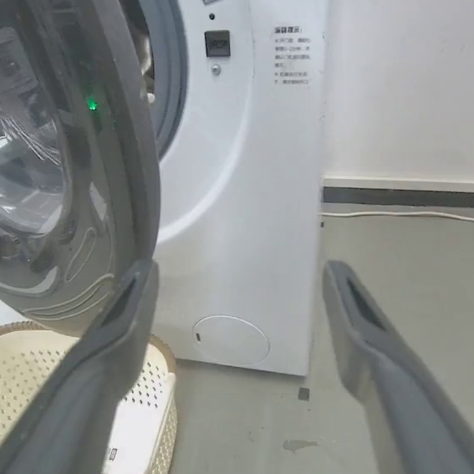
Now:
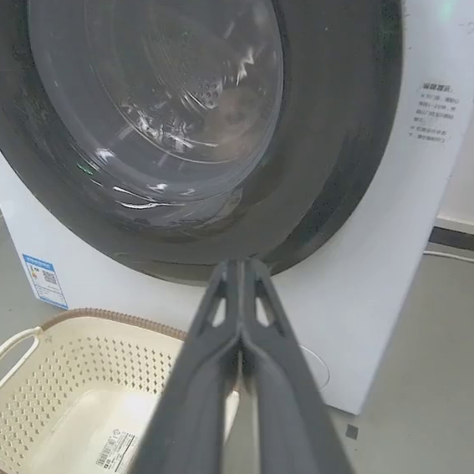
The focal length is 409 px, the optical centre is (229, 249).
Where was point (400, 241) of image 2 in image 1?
[295, 190]
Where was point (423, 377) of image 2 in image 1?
hidden
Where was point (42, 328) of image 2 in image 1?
out of view
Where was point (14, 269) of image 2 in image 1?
out of view
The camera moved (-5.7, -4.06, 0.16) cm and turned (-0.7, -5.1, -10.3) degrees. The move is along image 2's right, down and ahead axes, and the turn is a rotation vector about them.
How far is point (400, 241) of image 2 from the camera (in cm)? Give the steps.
Same point in image 1: (295, 190)
Lens distortion: small
Without the rotation = (295, 190) rotated by (0.7, 5.1, 10.3) degrees = (343, 200)
Parallax in x = 343 - 400 = -57 px
Pixels from centre = 343 - 229 = 114 px
Depth = (focal length × move right - pixels from centre × move ahead) / parallax = (409 × (-5.7) - 114 × 0.16) / (-57) = (-2331.3 - 18.24) / (-57) = -2349.54 / (-57) = 41.2 cm
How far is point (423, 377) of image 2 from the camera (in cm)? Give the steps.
Same point in image 1: hidden, so can't triangulate
Depth by eye ≈ 68.7 cm
